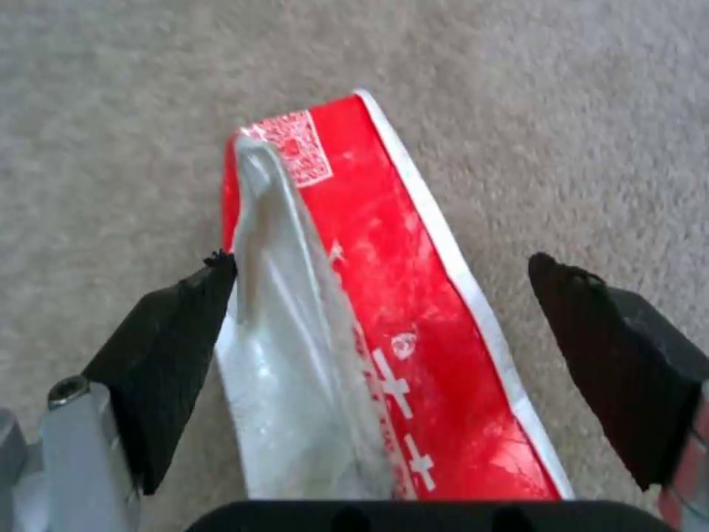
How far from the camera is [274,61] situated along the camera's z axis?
180mm

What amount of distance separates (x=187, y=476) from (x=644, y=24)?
29.8 centimetres

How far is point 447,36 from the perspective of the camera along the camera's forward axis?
196 mm

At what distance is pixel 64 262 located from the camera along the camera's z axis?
0.469ft

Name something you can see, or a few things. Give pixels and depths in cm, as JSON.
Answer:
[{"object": "red-and-white packet", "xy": [385, 326], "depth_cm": 12.5}]

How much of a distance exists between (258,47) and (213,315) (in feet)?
0.399

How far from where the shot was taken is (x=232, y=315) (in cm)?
13.6

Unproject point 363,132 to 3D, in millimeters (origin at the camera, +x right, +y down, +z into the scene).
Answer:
(3, -43, 154)

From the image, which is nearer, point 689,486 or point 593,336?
point 689,486

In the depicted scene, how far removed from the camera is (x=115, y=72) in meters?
0.169

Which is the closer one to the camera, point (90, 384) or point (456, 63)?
point (90, 384)

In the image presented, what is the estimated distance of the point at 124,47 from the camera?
0.173m

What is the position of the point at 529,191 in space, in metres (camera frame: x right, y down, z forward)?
(0.084, -0.028, 0.174)

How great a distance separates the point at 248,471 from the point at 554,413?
120 millimetres

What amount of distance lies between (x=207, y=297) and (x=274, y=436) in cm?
4.5

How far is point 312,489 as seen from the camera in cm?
11.3

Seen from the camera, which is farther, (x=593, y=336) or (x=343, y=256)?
(x=343, y=256)

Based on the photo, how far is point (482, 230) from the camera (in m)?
0.166
